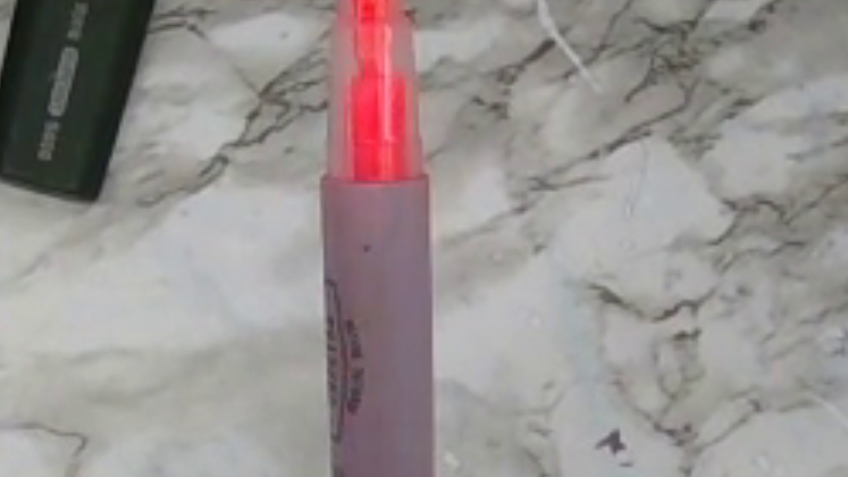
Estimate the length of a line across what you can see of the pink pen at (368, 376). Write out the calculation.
Physical size ~ 1.0 cm
Endpoints: (327, 378), (429, 374)
Size in the image = sqrt((429 - 327)**2 + (378 - 374)**2) = 102 px
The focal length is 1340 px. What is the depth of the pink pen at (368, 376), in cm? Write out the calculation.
Distance from the camera = focal length * physical size / size in the image = 1340 * 1.0 / 102 = 13.1 cm
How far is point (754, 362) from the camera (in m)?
0.319
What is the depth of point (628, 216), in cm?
31.2
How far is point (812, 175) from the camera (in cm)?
32.4
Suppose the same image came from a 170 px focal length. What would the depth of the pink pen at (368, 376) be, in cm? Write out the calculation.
Distance from the camera = focal length * physical size / size in the image = 170 * 1.0 / 102 = 1.7 cm
